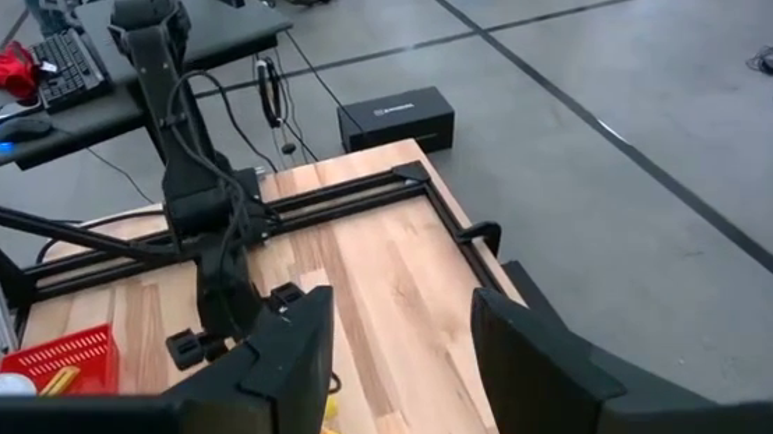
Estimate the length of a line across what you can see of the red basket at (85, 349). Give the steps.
Actual span ≈ 15.3 cm
Opposite edges: (3, 359), (117, 359)
Apparent span = 117 - 3 = 114 px
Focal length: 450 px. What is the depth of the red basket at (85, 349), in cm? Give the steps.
Distance = focal length * actual span / apparent span = 450 * 15.3 / 114 = 60.4 cm
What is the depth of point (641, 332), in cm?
156.7
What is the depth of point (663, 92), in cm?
256.4
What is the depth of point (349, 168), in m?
0.942
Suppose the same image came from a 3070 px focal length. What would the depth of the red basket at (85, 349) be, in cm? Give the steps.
Distance = focal length * actual span / apparent span = 3070 * 15.3 / 114 = 412.0 cm
